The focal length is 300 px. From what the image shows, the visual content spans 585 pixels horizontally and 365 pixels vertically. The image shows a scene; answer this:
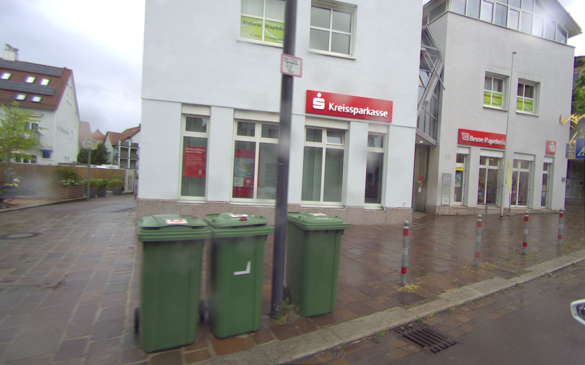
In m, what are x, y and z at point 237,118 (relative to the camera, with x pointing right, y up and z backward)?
(-1.68, 1.88, -8.85)

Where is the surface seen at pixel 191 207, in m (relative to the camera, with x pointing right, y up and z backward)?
(-2.87, -0.61, -8.36)

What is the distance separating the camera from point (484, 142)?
1405 centimetres

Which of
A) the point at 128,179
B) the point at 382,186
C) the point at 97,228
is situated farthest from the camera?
the point at 128,179

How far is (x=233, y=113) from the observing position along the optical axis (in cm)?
868

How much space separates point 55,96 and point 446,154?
136 feet

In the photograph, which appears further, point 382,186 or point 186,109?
point 382,186

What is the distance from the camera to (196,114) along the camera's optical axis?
8562 millimetres

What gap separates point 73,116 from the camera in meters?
42.6

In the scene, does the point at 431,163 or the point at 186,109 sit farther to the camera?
the point at 431,163

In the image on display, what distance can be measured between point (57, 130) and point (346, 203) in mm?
40086

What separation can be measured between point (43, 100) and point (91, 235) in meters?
37.6

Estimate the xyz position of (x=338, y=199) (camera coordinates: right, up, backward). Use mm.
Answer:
(1452, -481, -9927)

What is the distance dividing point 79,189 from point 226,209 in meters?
11.9

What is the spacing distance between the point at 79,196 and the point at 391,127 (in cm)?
1530

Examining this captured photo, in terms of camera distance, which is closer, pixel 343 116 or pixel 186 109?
pixel 186 109

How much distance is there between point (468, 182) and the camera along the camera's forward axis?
45.7 ft

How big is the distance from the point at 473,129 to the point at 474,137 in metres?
0.36

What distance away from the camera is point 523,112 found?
14.8 m

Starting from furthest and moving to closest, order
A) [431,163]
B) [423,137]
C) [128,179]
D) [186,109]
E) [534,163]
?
1. [128,179]
2. [534,163]
3. [431,163]
4. [423,137]
5. [186,109]

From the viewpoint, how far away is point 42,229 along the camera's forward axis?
22.2ft

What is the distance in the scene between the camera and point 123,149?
79618mm

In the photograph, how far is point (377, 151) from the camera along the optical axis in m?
10.0
